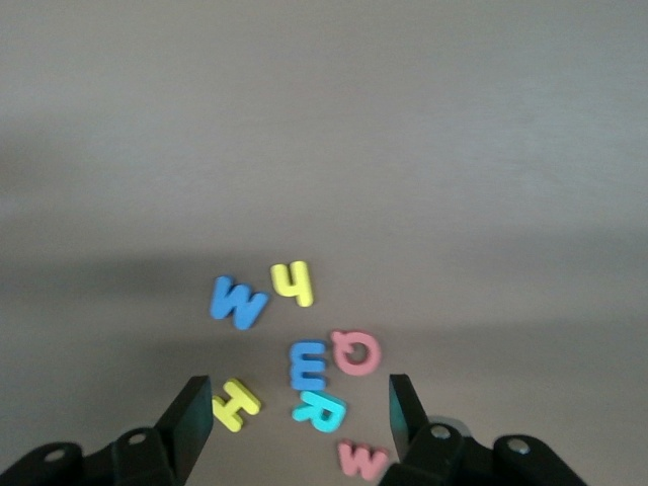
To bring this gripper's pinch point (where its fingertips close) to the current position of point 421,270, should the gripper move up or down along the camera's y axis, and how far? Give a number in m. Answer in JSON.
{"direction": "up", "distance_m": 0.041}

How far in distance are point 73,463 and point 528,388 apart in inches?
11.25

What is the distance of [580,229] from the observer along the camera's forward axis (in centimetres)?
27.1

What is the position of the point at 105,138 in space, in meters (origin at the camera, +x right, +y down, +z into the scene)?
(-0.164, -0.079, 0.289)

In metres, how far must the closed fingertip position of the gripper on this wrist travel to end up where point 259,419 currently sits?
0.16

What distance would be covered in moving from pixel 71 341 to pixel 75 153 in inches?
5.78

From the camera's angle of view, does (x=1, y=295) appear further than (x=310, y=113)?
Yes

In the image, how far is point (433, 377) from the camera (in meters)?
0.29

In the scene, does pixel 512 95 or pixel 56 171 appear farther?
pixel 56 171

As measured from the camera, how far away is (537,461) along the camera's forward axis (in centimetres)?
9.5

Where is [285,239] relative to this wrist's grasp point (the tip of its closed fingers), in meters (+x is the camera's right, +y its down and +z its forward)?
(-0.019, -0.064, 0.123)

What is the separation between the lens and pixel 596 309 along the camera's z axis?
0.28 m

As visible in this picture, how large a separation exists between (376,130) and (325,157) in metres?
0.04

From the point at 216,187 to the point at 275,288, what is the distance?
8.6cm

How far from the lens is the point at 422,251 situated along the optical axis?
281mm

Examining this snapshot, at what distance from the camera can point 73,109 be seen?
28.9cm

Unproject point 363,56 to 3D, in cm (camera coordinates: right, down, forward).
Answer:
(2.6, -13.1, 27.1)

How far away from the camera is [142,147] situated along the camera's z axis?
28.8 cm

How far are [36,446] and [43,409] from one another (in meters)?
0.03

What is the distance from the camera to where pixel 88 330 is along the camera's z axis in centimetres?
30.5

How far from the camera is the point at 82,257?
0.30 meters

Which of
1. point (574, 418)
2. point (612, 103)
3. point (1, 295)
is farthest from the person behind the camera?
point (1, 295)

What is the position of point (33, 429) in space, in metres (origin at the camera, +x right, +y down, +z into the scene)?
(-0.238, 0.151, 0.317)

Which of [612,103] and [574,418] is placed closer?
[612,103]

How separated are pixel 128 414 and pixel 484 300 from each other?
28.9 cm

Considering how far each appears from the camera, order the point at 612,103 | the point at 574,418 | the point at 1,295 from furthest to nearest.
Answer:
the point at 1,295 > the point at 574,418 > the point at 612,103

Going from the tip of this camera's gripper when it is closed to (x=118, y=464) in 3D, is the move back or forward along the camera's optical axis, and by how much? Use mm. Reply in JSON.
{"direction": "back", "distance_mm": 65}
